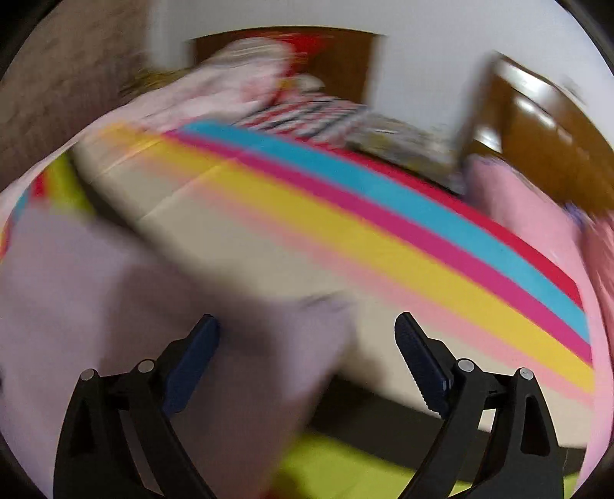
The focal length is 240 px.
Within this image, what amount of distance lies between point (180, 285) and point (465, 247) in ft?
0.845

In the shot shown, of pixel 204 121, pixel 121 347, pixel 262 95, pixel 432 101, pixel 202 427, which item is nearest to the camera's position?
pixel 202 427

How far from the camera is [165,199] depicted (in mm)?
198

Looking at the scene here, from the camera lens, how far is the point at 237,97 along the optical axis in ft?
2.417

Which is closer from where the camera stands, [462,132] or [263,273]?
[263,273]

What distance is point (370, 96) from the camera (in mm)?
1064

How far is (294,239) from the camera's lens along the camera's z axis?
0.599 ft

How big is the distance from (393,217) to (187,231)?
186 millimetres

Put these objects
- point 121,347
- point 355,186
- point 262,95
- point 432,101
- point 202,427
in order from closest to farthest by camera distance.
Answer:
point 202,427 → point 121,347 → point 355,186 → point 262,95 → point 432,101

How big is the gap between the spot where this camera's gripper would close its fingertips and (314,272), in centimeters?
4.3

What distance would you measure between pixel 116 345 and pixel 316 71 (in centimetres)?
147.0

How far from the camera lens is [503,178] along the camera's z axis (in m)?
0.634

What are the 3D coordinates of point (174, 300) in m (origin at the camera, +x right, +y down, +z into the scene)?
(-0.088, 0.030, 0.138)

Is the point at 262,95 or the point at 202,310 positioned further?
the point at 262,95

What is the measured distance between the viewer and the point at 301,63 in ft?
3.008

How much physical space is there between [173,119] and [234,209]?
2.411 feet

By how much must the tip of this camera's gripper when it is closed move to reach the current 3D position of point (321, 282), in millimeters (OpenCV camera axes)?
(8, -18, 31)

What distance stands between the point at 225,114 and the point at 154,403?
87.9 centimetres

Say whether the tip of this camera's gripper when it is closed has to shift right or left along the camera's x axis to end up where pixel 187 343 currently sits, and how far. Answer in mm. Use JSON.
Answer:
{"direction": "left", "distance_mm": 50}

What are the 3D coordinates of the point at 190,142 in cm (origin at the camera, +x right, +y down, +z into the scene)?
(-16.8, -16.1, 28.2)

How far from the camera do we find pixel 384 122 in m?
1.042

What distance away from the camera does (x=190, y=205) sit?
19.6cm

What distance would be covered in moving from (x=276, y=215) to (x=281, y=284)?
68mm

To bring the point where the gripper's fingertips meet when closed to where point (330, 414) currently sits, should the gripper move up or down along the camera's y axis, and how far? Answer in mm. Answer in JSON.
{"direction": "down", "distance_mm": 50}

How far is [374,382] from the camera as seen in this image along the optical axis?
4.74 inches

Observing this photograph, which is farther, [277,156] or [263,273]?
[277,156]

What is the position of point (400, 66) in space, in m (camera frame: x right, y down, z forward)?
(0.487, -0.991, 0.878)
